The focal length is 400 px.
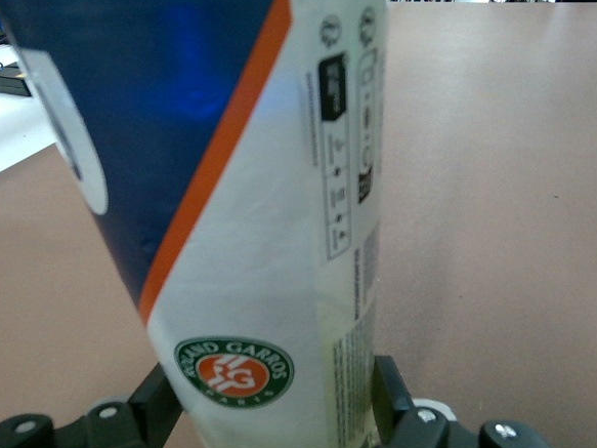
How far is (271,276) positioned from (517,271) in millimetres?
241

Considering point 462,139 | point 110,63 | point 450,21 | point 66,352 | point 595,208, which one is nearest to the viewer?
point 110,63

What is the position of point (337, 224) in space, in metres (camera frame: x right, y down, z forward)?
(0.009, 0.000, 0.096)

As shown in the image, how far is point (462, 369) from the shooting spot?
0.721 ft

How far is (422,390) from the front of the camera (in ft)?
0.70

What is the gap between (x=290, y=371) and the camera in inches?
4.58

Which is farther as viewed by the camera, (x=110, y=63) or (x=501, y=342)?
(x=501, y=342)

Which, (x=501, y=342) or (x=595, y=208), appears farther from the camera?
(x=595, y=208)

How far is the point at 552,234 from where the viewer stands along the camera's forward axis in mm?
303

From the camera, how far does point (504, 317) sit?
24.5cm

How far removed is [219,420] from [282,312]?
0.06 m

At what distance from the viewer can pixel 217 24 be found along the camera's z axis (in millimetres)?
67

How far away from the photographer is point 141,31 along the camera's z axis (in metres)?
0.07

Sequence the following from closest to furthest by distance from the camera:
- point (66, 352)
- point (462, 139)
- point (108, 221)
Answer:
point (108, 221)
point (66, 352)
point (462, 139)

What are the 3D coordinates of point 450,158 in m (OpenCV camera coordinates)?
(0.155, -0.067, 0.404)

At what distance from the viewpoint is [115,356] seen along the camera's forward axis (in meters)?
0.24

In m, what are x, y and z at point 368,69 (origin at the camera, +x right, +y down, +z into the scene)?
(0.014, -0.032, 0.083)

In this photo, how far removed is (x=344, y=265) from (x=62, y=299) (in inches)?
10.01

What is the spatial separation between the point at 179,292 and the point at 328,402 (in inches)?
2.51

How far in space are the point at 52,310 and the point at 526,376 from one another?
0.30 m

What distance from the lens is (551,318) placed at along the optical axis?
0.24 m

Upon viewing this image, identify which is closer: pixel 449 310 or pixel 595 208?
pixel 449 310
